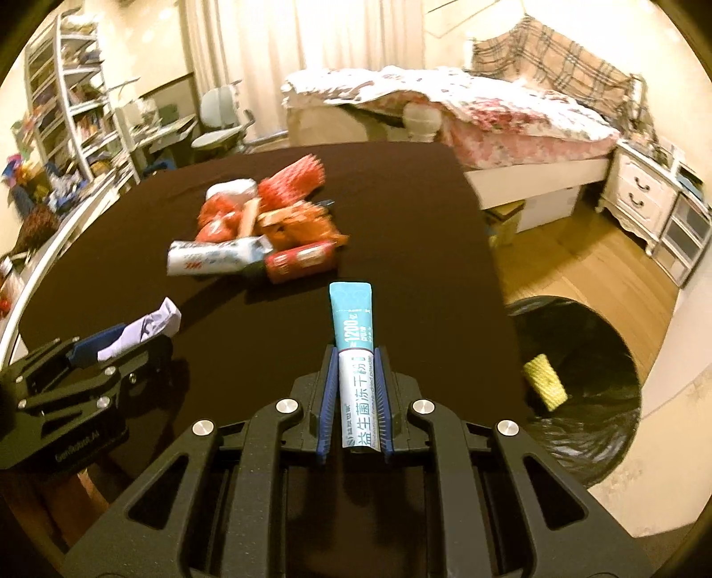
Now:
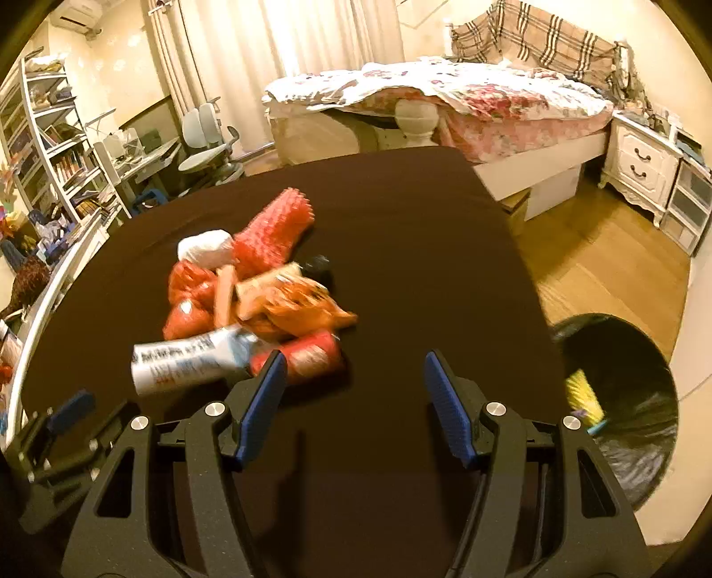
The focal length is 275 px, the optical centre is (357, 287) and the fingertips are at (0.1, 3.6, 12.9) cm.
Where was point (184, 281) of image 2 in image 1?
[215, 208]
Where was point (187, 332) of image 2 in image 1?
[215, 239]
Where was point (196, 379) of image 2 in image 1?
[218, 268]
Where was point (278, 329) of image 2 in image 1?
[289, 237]
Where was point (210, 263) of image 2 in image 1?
[236, 202]
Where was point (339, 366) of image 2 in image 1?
[331, 265]
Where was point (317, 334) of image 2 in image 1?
[319, 241]
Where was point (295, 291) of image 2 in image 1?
[308, 211]
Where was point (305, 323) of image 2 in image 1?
[311, 233]
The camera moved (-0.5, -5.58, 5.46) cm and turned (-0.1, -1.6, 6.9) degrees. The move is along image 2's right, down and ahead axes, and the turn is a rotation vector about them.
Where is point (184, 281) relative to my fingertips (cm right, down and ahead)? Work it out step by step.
In image 1: (215, 208)
Lens distortion: too large to triangulate
Depth: about 18.1 cm
Right of the camera: about -13.3 cm
Down from the camera: about -0.5 cm
Offset = (right, down, depth) - fingertips = (-13.3, -0.5, 18.1) - (0.1, 3.6, 12.9) = (-13.4, -4.1, 5.2) cm
Between the fingers? no
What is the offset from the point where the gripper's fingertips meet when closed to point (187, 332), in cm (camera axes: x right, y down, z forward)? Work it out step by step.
In image 1: (215, 239)
Lens distortion: too large to triangulate
Depth: about 16.1 cm
Right of the camera: about -11.7 cm
Down from the camera: about 3.1 cm
Offset = (right, down, depth) - fingertips = (-11.7, 3.1, 16.1) - (0.1, 3.6, 12.9) = (-11.8, -0.5, 3.2) cm
Between the fingers? no
